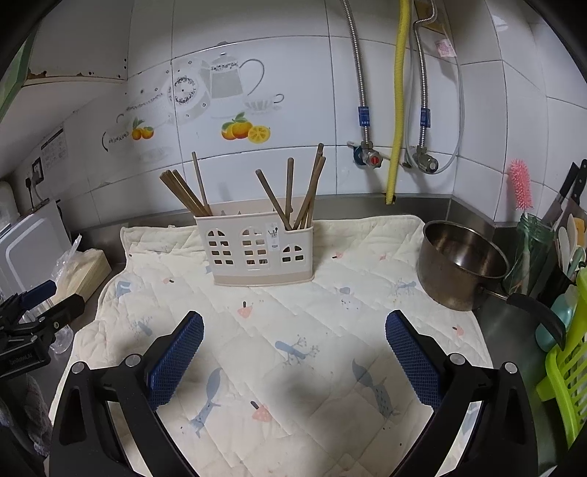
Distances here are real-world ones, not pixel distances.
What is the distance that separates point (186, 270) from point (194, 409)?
12.47 inches

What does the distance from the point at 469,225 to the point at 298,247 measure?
403 mm

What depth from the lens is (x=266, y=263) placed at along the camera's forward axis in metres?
0.39

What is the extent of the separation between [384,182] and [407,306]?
28.3 centimetres

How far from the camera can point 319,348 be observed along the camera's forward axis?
11.28 inches

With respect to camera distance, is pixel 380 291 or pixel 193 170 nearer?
pixel 380 291

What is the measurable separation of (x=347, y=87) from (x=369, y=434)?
55.8 centimetres

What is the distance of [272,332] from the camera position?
31.5 centimetres

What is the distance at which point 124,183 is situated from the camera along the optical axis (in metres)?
0.43

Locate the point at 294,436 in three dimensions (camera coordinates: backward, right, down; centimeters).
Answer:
(-18.2, 0.2, 20.1)

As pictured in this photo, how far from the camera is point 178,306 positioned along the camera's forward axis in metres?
0.37

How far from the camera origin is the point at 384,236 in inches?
18.83

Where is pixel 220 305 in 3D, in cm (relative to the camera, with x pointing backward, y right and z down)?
(-37.0, -12.5, 9.7)

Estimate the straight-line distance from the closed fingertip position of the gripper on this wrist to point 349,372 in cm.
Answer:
18.2

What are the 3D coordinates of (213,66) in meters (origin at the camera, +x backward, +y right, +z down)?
(-0.323, -0.160, -0.368)

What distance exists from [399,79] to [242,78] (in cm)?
30.1

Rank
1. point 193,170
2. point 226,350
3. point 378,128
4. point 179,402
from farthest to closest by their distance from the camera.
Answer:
point 193,170
point 378,128
point 226,350
point 179,402

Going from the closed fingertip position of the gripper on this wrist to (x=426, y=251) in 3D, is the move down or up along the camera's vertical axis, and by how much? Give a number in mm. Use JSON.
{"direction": "up", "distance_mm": 32}

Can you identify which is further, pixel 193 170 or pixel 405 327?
pixel 193 170

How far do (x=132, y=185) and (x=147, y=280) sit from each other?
0.24m

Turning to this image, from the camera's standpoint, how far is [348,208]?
0.47 m

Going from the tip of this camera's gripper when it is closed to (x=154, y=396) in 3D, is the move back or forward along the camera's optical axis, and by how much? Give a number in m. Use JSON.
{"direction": "back", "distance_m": 0.072}

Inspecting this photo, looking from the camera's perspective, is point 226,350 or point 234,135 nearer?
point 226,350

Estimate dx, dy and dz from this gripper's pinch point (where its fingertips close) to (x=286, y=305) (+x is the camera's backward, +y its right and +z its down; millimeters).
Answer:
(-234, -11, 55)

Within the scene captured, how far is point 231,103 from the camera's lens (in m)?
0.37

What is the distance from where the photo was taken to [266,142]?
1.379ft

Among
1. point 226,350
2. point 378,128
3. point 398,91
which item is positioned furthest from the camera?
point 378,128
